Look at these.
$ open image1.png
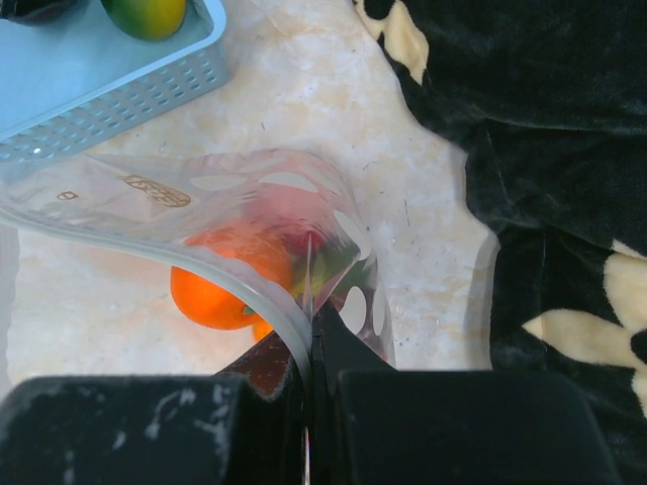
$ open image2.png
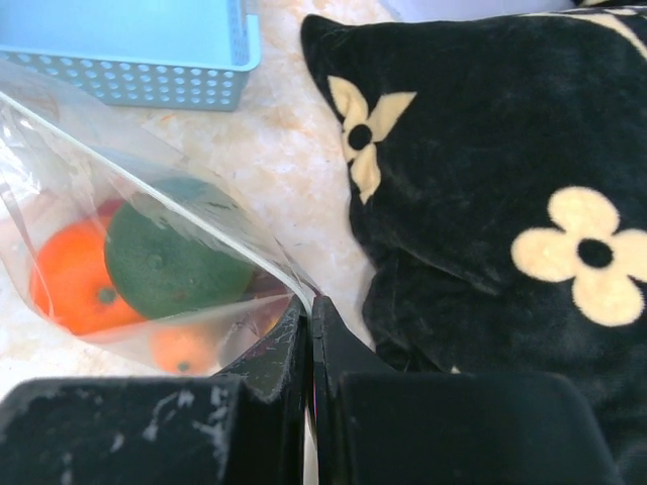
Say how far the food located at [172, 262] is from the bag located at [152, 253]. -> about 1.3 cm
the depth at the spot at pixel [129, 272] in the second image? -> about 20.1 cm
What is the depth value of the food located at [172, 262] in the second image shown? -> about 19.8 cm
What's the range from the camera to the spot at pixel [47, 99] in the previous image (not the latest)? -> about 34.2 cm
